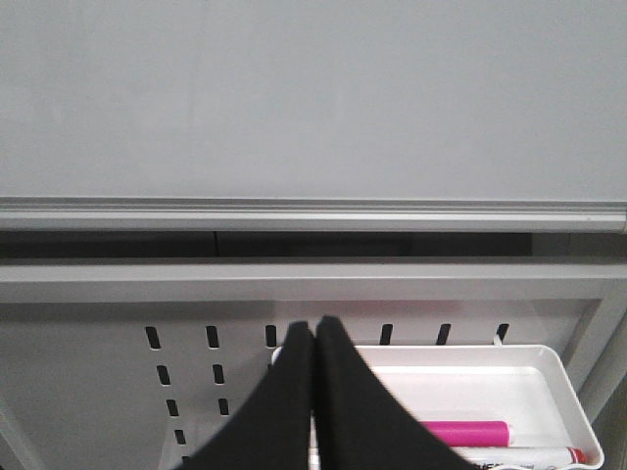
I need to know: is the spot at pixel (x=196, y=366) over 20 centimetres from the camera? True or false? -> true
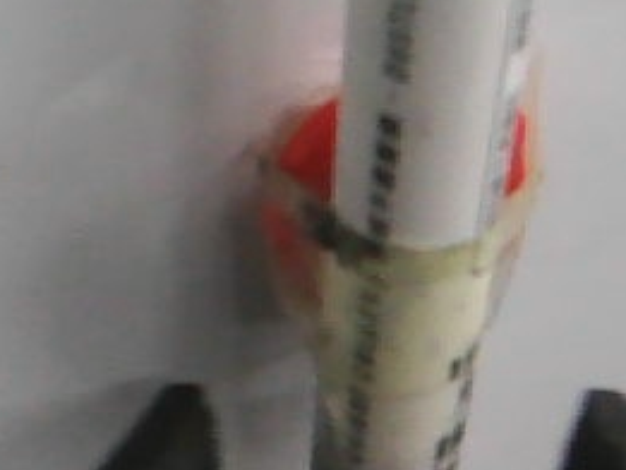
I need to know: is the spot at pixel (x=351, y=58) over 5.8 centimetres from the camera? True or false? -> true
